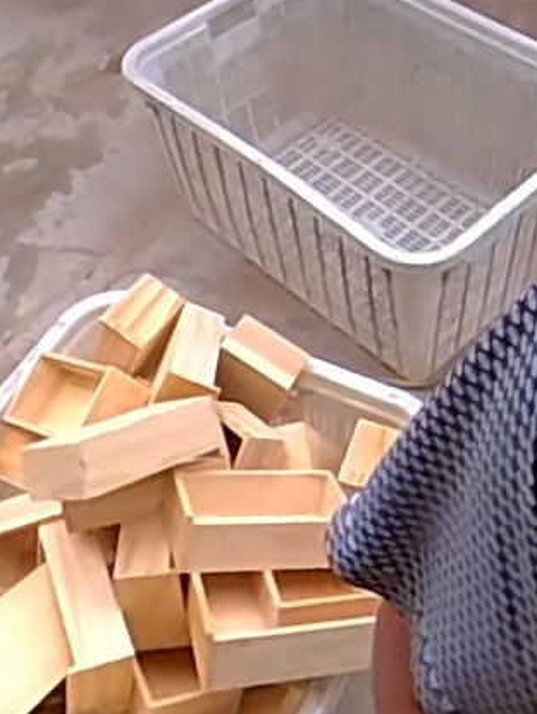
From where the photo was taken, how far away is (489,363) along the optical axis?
28.7 centimetres

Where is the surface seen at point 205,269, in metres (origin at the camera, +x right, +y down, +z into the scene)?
(-0.123, -0.173, 1.973)

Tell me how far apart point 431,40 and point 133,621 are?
118.8cm

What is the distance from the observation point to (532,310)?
26.1 cm

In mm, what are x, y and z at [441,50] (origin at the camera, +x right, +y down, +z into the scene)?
(317, -560, 1787)

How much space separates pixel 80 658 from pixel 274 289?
98.1 centimetres

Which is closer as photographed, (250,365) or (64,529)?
(64,529)

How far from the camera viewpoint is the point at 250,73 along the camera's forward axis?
6.243 feet

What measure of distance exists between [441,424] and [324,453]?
3.436ft

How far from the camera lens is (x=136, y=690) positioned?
1.14m

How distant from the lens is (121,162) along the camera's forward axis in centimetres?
217.7

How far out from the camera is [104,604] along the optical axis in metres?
1.11

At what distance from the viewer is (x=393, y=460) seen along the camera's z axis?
1.144 feet

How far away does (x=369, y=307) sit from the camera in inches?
69.59

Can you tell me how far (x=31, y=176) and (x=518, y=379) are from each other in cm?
205.1

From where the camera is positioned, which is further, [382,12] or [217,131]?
[382,12]

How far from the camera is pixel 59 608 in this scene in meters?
1.10

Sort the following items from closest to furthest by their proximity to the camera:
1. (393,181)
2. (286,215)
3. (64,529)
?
(64,529)
(286,215)
(393,181)

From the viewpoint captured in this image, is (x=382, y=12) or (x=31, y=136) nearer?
(x=382, y=12)

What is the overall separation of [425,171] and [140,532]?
1148mm

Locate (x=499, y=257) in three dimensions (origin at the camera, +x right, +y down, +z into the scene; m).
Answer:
(0.401, -0.173, 1.725)

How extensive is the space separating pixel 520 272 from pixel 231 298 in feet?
1.77

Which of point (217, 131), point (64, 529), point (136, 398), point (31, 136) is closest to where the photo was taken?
point (64, 529)
